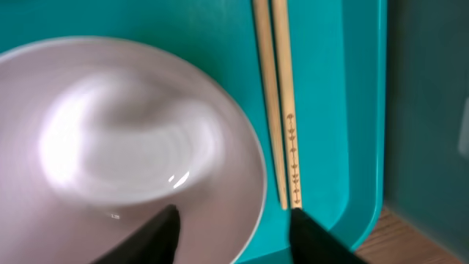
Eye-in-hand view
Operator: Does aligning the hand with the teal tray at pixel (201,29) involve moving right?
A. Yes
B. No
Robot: B. No
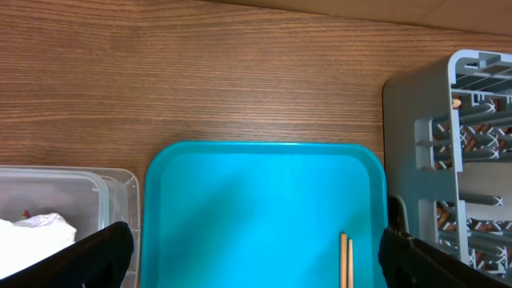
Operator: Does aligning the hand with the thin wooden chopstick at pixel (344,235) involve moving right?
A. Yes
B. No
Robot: A. Yes
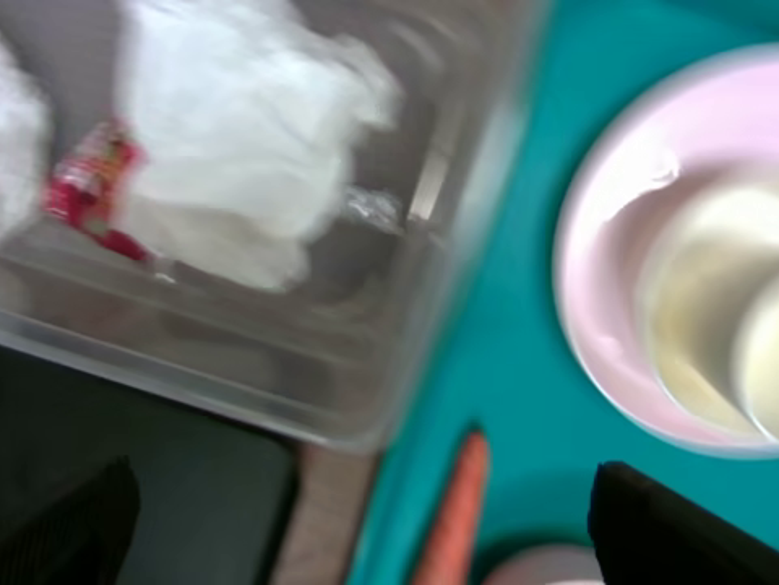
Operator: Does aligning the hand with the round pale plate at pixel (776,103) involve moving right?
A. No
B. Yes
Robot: B. Yes
